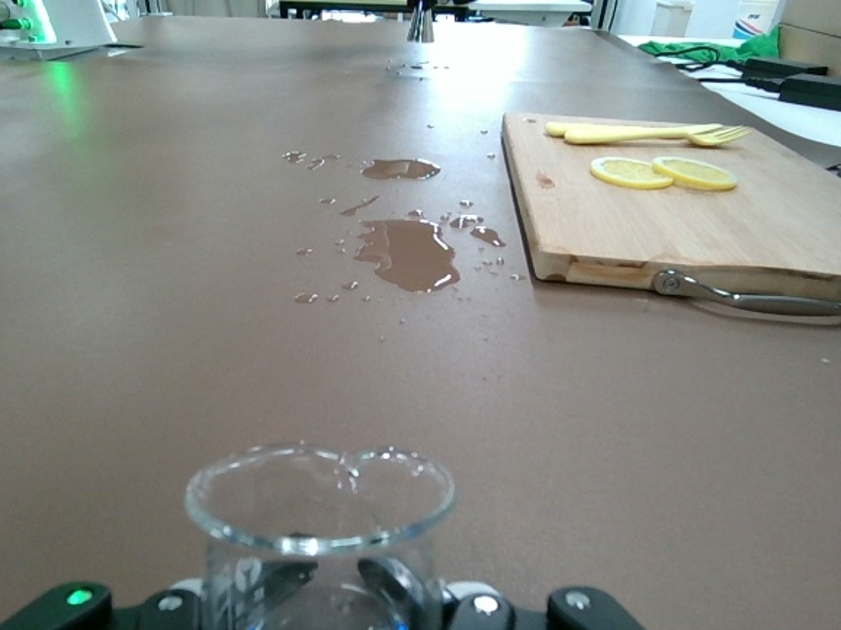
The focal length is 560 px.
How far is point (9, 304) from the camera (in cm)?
27.5
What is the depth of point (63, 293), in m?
0.284
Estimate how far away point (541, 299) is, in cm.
28.8
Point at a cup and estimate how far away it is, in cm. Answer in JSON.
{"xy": [323, 598], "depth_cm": 13.0}
